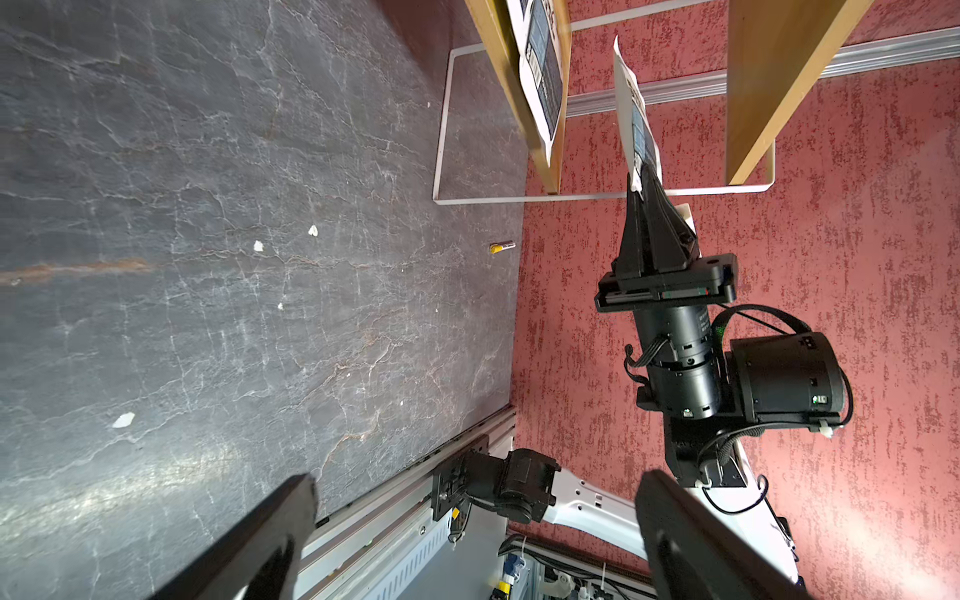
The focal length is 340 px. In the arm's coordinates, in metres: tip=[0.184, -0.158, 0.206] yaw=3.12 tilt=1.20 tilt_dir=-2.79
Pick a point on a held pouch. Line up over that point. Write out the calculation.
Held pouch: at (636, 119)
Spot straight below the gripper: (116, 383)
Error right in the picture: about 0.221 m
Error up in the picture: about 0.158 m
Picture right, in the arm's axes = (cos(yaw), sin(yaw)) = (cos(3.12), sin(3.12)) = (-1.000, 0.022)
Picture up, in the arm's axes = (-sin(yaw), cos(yaw)) = (-0.022, -1.000)
Move = error right * picture right + error up * picture up = 0.221 * (-1.000, 0.022) + 0.158 * (-0.022, -1.000) = (-0.224, -0.153) m
Target = tip + move = (0.184, -0.158) + (-0.224, -0.153) = (-0.040, -0.311) m
Length of the move = sqrt((-0.224)^2 + (-0.153)^2) = 0.271 m
Lined up before the move (within 0.02 m)? 0.271 >= 0.02, so no
